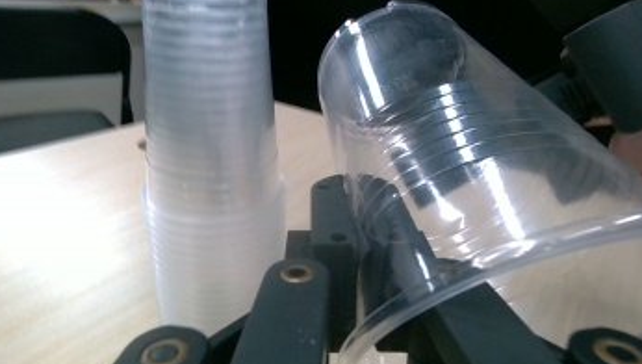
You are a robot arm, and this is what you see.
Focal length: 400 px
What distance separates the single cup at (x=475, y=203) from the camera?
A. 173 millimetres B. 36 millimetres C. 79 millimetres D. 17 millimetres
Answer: C
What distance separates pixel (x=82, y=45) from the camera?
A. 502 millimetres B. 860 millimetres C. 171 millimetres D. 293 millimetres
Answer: B
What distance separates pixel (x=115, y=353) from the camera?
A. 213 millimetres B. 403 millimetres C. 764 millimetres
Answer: A
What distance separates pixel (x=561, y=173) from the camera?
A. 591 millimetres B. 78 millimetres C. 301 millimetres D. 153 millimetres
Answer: B
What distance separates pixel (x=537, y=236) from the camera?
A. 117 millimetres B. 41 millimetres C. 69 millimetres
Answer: C
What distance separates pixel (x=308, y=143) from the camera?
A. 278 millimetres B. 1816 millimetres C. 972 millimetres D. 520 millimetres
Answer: D
